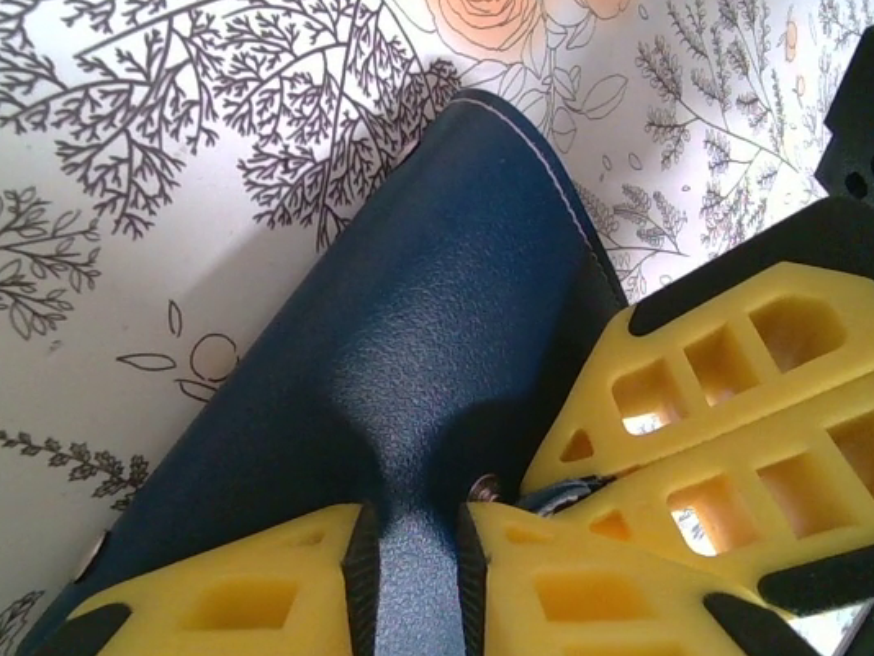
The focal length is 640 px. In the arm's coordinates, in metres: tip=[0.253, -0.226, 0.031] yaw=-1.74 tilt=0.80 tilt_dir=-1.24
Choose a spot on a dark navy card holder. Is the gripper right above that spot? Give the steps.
Dark navy card holder: pixel (431, 329)
Spot straight below the gripper: (383, 514)
Offset right in the picture ≈ 0.010 m
Offset up in the picture ≈ 0.028 m
Picture right, in the arm's axes = (cos(yaw), sin(yaw)) = (cos(-1.74), sin(-1.74)) = (-0.168, -0.986)
Picture up, in the arm's axes = (-sin(yaw), cos(yaw)) = (0.986, -0.168)
Move = offset right × picture right + offset up × picture up = 0.010 × (-0.168, -0.986) + 0.028 × (0.986, -0.168) = (0.026, -0.015) m
Goal = tip + move = (0.253, -0.226) + (0.026, -0.015) = (0.279, -0.241) m
Distance to move = √(0.026² + (-0.015)²) = 0.030 m
Lined up (within 0.02 m)? 0.030 ≥ 0.02, so no
